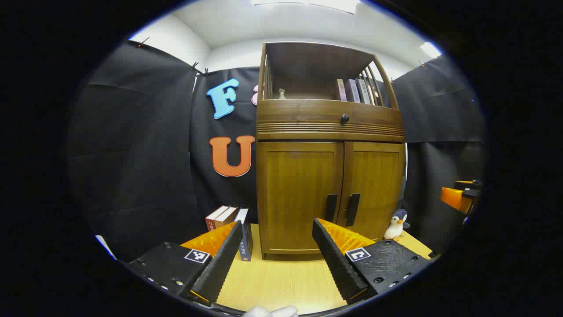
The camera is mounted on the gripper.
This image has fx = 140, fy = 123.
From where the picture was taken, the black vertical handle at (x=330, y=206) is about 0.407 meters away.
From where the picture was taken, the round knob at (x=345, y=117) is about 0.375 meters away.
From where the picture was taken, the brown wooden shoe cabinet at (x=328, y=127) is about 0.391 meters away.
From where the picture was taken, the spot at (x=349, y=149) is about 0.394 meters away.
